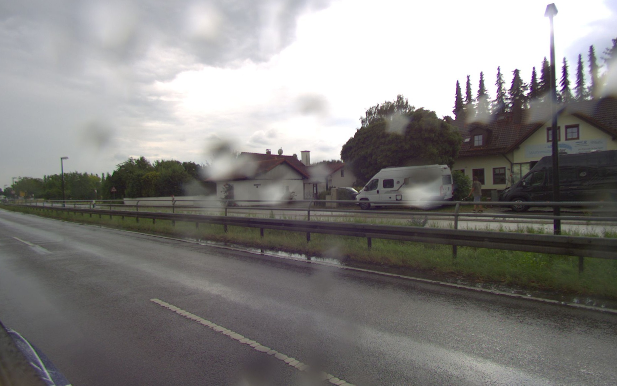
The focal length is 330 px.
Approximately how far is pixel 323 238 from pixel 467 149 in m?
25.0

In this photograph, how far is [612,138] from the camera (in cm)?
2415

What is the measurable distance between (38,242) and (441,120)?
77.5 ft

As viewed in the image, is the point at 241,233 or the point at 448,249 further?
the point at 241,233

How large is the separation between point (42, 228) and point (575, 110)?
3516 centimetres

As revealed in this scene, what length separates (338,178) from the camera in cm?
4523

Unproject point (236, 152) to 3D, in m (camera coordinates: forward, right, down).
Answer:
(43.15, -9.43, -5.07)

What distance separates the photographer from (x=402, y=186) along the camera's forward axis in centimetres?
2027

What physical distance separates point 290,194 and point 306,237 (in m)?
24.8

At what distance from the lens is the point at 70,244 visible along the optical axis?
35.0 feet

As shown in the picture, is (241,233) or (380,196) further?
(380,196)

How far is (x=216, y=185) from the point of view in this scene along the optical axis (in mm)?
36796

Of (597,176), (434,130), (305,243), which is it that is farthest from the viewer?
(434,130)

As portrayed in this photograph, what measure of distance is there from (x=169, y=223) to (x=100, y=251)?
283 inches

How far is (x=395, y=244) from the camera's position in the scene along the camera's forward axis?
8.65 metres

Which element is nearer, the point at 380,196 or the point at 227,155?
the point at 380,196

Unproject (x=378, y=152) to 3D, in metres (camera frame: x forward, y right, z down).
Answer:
(24.18, 5.03, -2.84)

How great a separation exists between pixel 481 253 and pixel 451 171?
14.6 metres

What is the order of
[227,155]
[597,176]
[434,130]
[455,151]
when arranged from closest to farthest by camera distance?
[597,176] → [434,130] → [455,151] → [227,155]

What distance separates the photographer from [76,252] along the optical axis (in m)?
9.00

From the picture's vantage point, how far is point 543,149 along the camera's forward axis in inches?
1051

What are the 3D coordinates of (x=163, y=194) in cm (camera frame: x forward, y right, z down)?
(4031, -1772, 14)

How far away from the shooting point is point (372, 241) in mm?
9077
